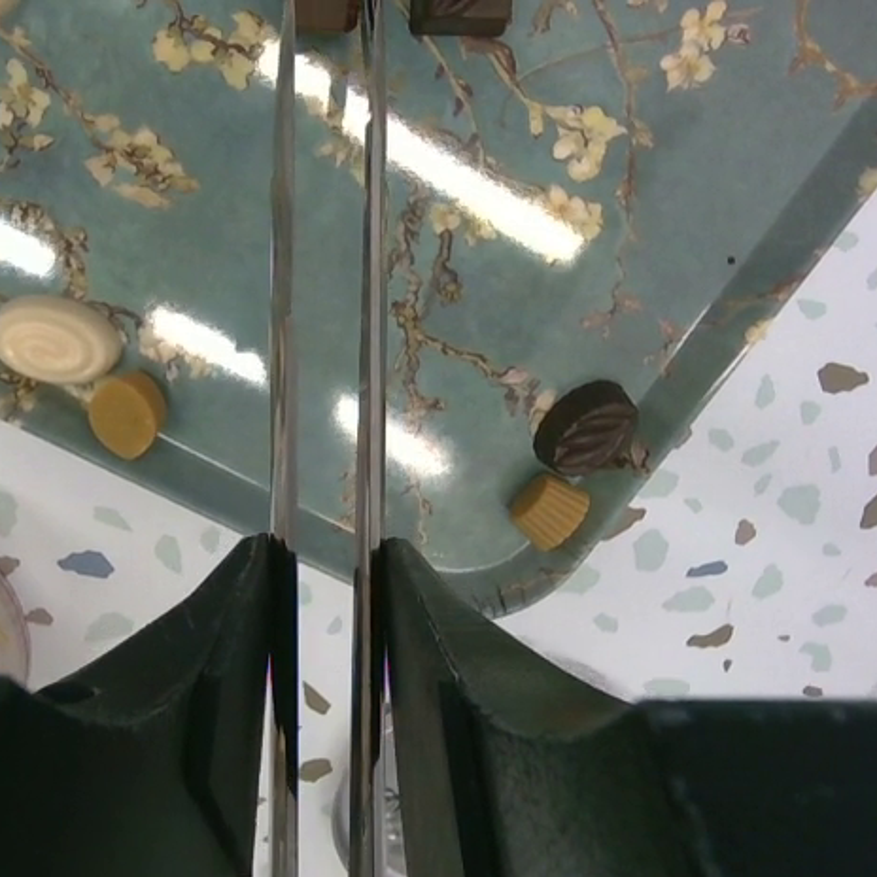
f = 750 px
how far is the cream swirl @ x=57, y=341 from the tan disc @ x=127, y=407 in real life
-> 0.028 m.
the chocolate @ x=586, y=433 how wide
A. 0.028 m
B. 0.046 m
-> A.
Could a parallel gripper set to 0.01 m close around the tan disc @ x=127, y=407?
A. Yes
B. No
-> B.
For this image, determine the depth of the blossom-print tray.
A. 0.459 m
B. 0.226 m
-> B.
